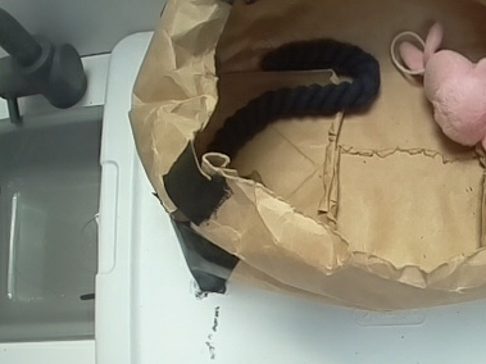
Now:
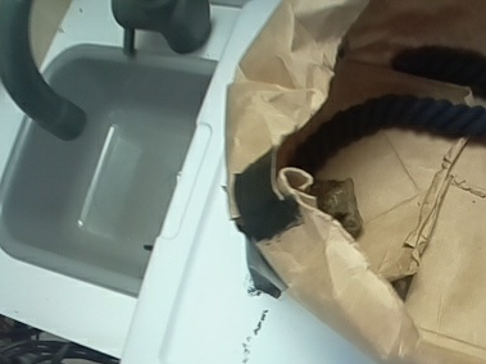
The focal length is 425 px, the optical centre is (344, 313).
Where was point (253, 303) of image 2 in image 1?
[203, 304]
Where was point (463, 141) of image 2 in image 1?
[340, 115]
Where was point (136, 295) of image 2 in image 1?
[92, 336]
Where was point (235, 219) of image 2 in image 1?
[173, 214]
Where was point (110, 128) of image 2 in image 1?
[13, 198]
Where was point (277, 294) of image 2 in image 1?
[223, 287]
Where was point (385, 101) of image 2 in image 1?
[264, 99]
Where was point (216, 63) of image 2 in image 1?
[102, 107]
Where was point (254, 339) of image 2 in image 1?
[215, 335]
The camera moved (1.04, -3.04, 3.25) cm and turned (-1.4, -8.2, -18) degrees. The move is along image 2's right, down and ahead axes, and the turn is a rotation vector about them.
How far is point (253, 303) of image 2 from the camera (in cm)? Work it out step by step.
Same point in image 1: (203, 304)
Lens distortion: small
With the camera's turn undone = (203, 304) rotated by (1.4, 8.2, 18) degrees = (278, 262)
Disparity in y = 262 − 303 = -41 px
Pixels from centre = 262 − 313 = -51 px
Depth = (focal length × move down − pixels from centre × move ahead) / disparity = (425 × (-3.04) − (-51) × 3.25) / (-41) = (-1292 − (-165.75)) / (-41) = -1126.25 / (-41) = 27.5 cm
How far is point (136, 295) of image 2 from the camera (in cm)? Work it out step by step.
Same point in image 1: (92, 336)
Lens distortion: too large to triangulate
Depth ≈ 29.8 cm
